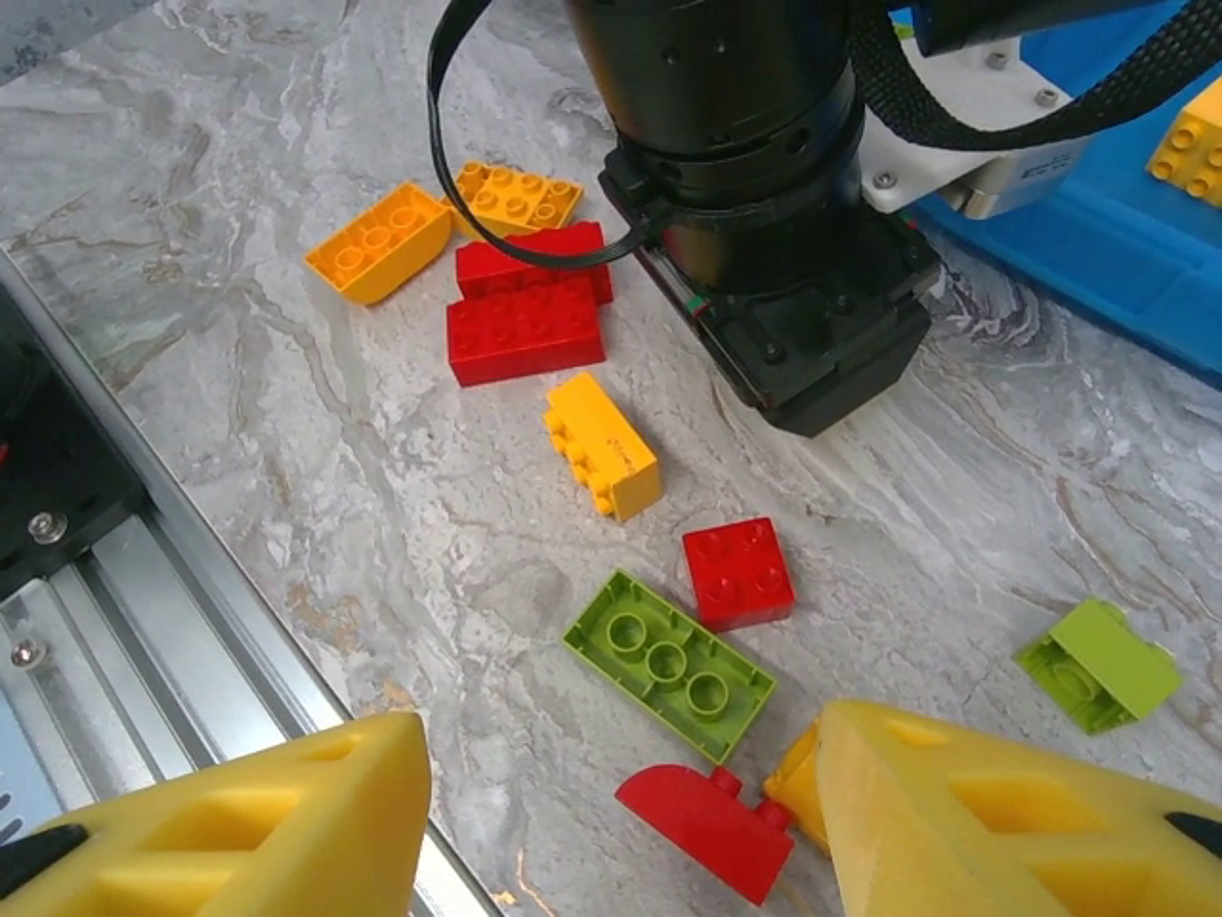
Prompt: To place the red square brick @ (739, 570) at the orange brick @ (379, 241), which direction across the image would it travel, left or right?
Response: Left.

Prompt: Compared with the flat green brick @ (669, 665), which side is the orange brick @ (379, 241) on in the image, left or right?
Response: Left.

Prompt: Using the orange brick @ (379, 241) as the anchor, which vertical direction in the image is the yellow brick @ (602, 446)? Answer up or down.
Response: Down.

